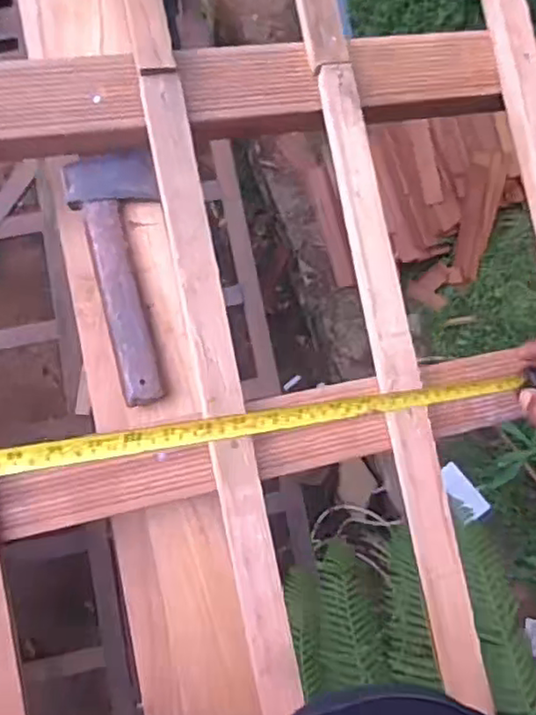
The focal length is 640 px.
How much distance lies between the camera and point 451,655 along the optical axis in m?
0.56

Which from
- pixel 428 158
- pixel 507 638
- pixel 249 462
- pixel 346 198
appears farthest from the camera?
pixel 428 158

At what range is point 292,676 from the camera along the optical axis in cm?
51.8

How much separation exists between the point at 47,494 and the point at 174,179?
11.15 inches

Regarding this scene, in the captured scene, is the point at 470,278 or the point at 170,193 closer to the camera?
the point at 170,193

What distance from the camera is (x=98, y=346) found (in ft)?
2.08

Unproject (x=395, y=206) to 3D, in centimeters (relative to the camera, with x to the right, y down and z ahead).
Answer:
(53.4, -63.1, 269.9)

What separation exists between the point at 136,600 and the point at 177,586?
0.171ft

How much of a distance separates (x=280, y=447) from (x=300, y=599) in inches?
26.57

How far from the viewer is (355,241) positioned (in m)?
0.59

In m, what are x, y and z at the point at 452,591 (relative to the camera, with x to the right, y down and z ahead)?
(0.162, 0.206, 0.565)

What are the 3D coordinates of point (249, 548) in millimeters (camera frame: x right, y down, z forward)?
(-15, 156, 525)

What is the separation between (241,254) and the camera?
272.0 cm

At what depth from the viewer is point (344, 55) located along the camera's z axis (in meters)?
0.60

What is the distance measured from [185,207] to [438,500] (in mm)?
338

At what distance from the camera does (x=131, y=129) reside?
1.871ft

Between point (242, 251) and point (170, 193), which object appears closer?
point (170, 193)

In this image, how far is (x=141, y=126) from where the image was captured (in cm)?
57.0

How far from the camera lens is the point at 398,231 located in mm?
2751

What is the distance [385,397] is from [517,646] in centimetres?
78.7

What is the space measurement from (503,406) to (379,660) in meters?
0.63

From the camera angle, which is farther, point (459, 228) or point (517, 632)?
point (459, 228)

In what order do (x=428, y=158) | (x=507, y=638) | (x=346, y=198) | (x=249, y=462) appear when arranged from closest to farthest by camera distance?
(x=249, y=462) → (x=346, y=198) → (x=507, y=638) → (x=428, y=158)
